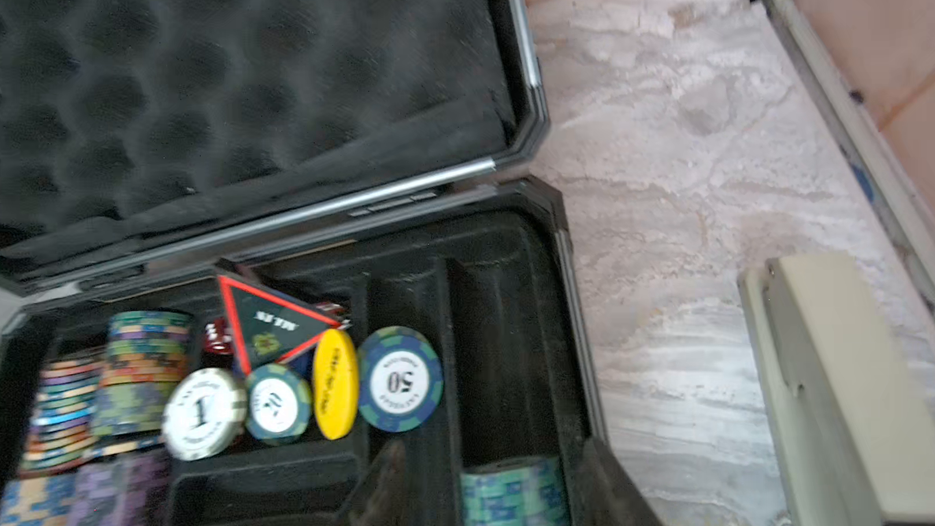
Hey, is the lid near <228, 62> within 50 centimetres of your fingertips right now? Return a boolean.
True

